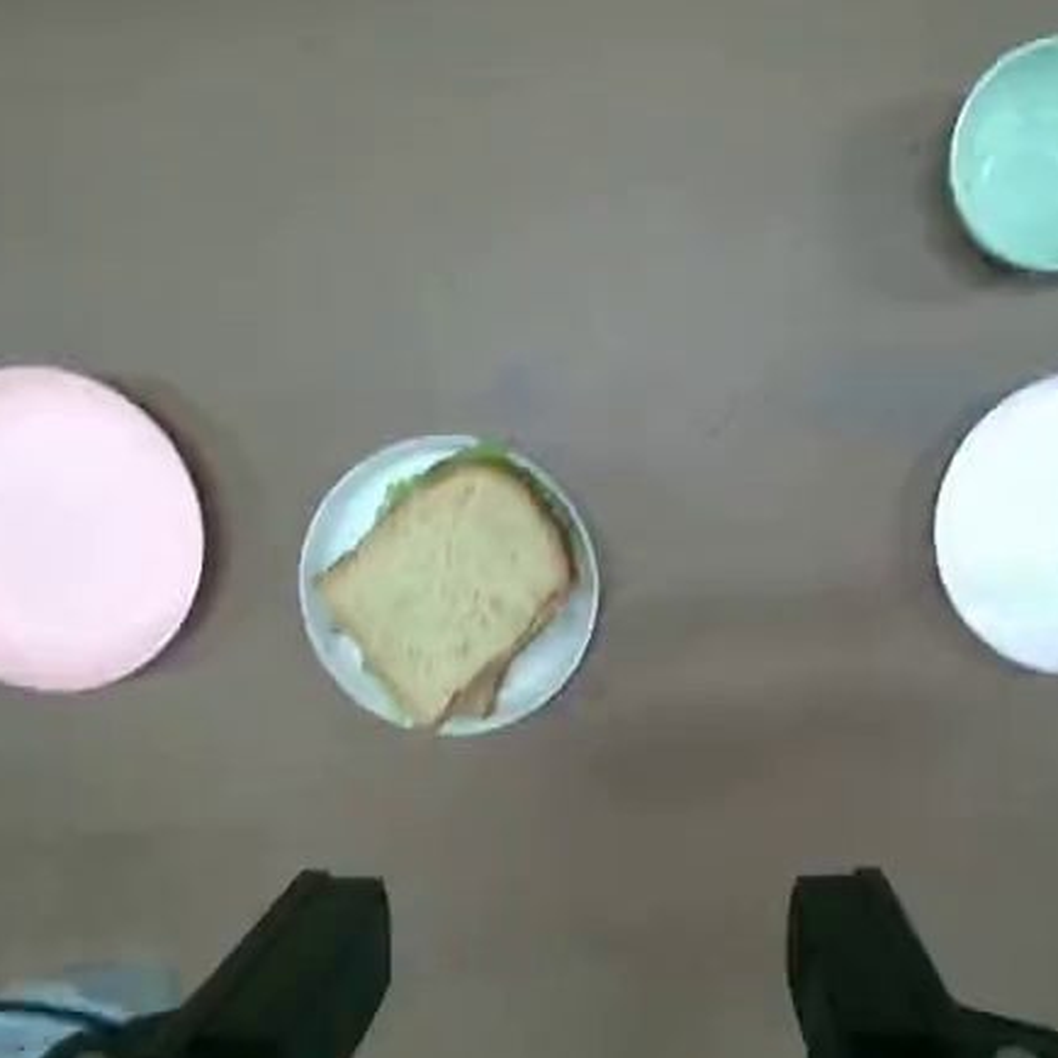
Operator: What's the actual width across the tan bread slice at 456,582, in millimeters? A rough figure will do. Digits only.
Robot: 140
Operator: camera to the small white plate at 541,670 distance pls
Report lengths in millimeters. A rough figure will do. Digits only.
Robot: 599
